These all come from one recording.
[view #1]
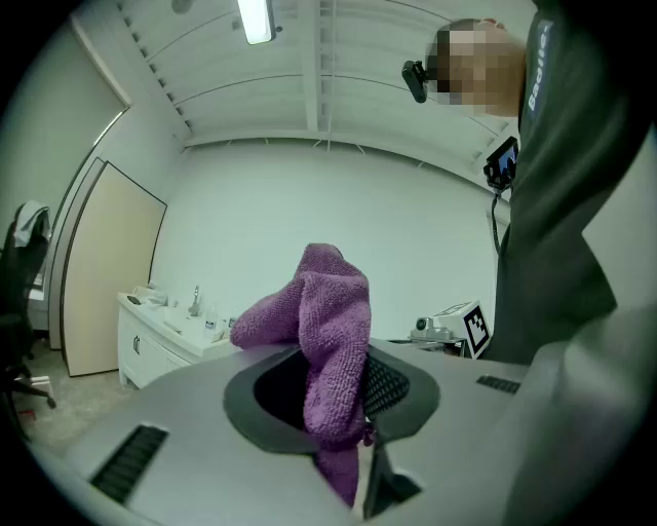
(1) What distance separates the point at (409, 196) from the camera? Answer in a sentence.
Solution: The camera is separated from the point at (409, 196) by 141.9 cm.
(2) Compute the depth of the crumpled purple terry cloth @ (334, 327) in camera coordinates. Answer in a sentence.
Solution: Looking through the camera, the crumpled purple terry cloth @ (334, 327) is about 8.2 cm away.
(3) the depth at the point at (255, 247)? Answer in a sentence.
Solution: Measured from the camera, the point at (255, 247) is 125.1 cm away.
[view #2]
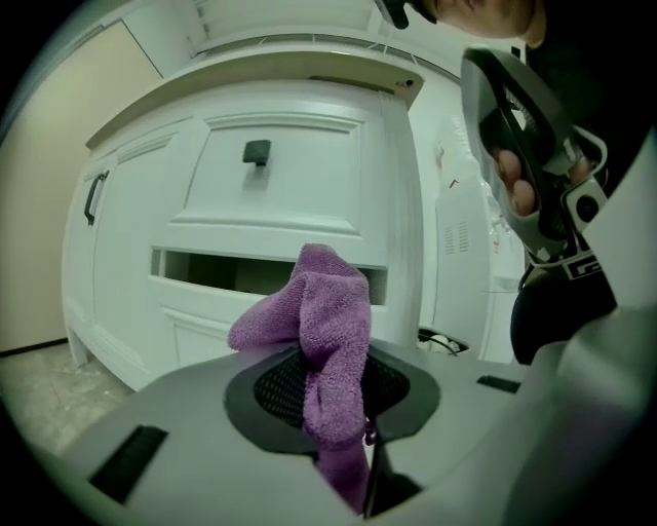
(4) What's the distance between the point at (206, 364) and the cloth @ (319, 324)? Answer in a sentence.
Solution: The 3D distance between the point at (206, 364) and the cloth @ (319, 324) comes to 6.4 cm.
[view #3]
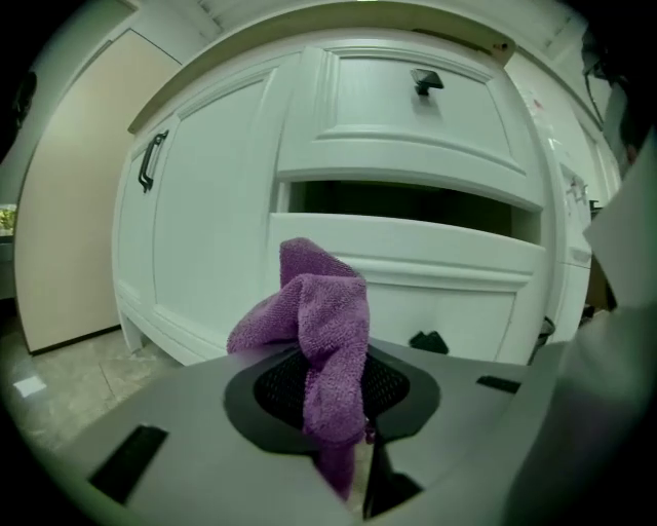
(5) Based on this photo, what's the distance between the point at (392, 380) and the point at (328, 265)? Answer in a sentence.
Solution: The distance of the point at (392, 380) from the point at (328, 265) is about 7.6 cm.
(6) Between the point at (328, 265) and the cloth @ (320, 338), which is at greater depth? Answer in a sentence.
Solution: Depth comparison of the point at (328, 265) and the cloth @ (320, 338): the farther is the point at (328, 265).
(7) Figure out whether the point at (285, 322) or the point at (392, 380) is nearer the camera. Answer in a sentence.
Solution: Of the point at (392, 380) and the point at (285, 322), the lower depth value goes to the point at (392, 380).
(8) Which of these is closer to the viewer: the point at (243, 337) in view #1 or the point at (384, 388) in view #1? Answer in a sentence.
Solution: Comparing the point at (243, 337) in view #1 and the point at (384, 388) in view #1, the smaller distance from the camera belongs to the point at (384, 388) in view #1.
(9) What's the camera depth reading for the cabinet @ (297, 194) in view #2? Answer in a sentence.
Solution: The depth of the cabinet @ (297, 194) in view #2 is 15.9 cm.
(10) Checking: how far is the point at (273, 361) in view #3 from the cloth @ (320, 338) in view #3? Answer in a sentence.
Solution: The straight-line distance between the point at (273, 361) in view #3 and the cloth @ (320, 338) in view #3 is 2.7 cm.
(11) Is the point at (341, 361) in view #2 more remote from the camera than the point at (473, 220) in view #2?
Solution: No
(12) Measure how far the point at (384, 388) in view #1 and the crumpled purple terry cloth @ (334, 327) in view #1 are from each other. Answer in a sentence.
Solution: From the point at (384, 388) in view #1 to the crumpled purple terry cloth @ (334, 327) in view #1 it is 4.1 cm.
